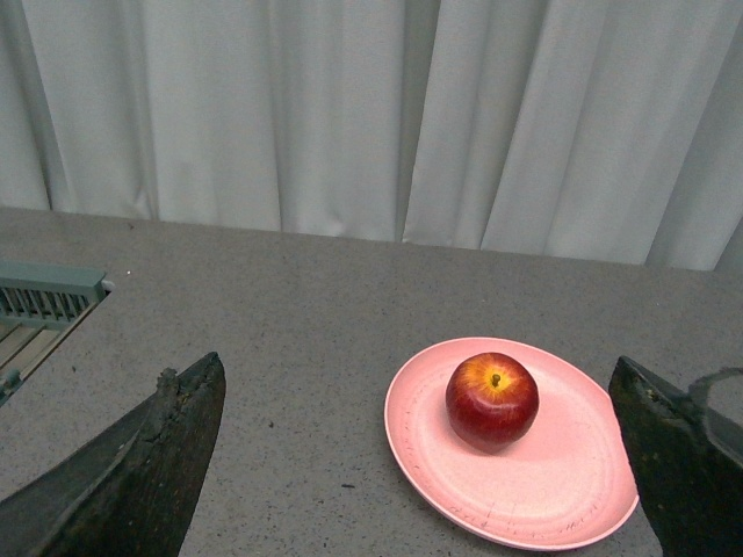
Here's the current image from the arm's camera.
> Measure how far the apple near (490, 400) and the grey slatted vent near (41, 302) are from each other.
A. 186.2 cm B. 61.4 cm C. 324.1 cm D. 107.0 cm
B
> Estimate the distance between the camera and the apple.
A. 38.5 cm B. 79.0 cm
A
> Set the gripper width for the apple: how wide is it?
A. 7.6 cm B. 14.0 cm
A
